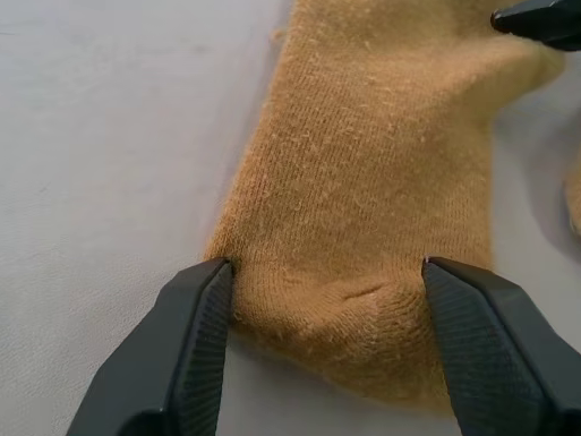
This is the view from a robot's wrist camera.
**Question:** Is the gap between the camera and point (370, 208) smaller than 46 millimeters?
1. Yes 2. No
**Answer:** 2. No

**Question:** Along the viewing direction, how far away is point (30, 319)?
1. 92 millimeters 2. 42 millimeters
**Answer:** 1. 92 millimeters

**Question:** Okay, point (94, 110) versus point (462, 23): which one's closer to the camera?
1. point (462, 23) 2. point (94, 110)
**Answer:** 2. point (94, 110)

